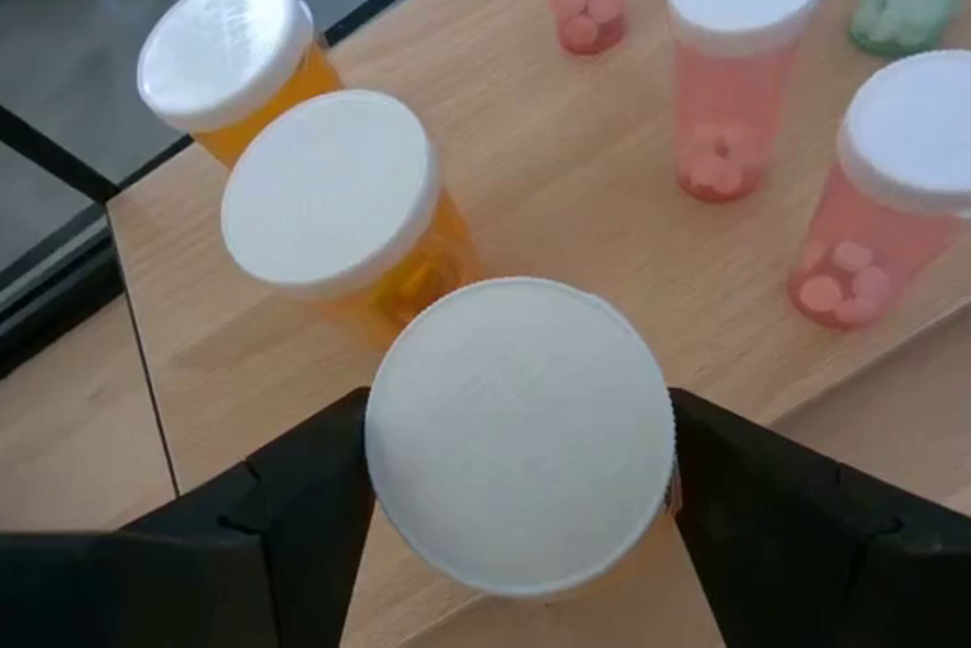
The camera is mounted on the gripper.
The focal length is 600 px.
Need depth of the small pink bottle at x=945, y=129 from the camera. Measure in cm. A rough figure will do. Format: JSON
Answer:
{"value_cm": 9}
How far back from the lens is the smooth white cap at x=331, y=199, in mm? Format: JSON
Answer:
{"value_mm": 112}
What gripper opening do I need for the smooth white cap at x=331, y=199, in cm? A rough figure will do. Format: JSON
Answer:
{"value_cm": 4}
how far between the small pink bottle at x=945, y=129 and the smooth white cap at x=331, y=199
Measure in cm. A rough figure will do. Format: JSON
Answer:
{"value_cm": 10}
